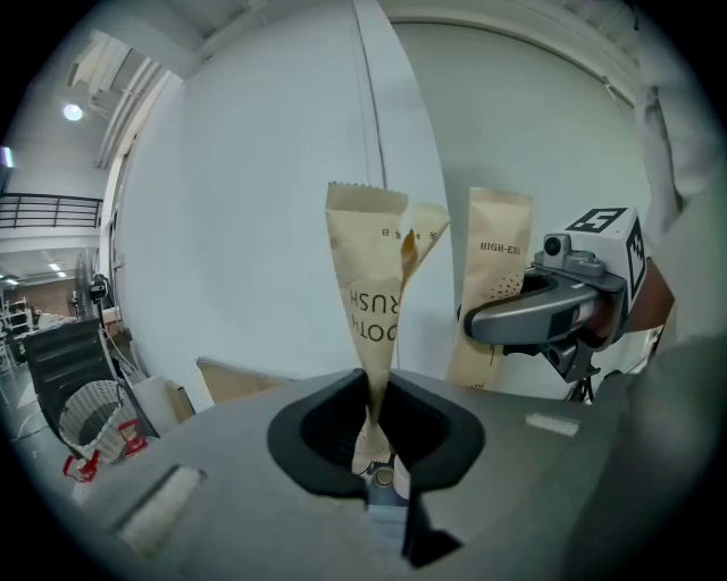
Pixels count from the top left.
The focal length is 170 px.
range offset the surface at column 253, row 367 behind the brown paper toothbrush packet at column 369, row 295	29.0 cm.
the surface at column 512, row 194 vs the surface at column 350, row 182 closest	The surface at column 512, row 194.
distance camera to the surface at column 475, row 237	10.1 cm.
farther item, the surface at column 479, row 261 vs the surface at column 500, row 186	The surface at column 500, row 186.
range the brown paper toothbrush packet at column 369, row 295 to the surface at column 479, row 261	8.0 cm.
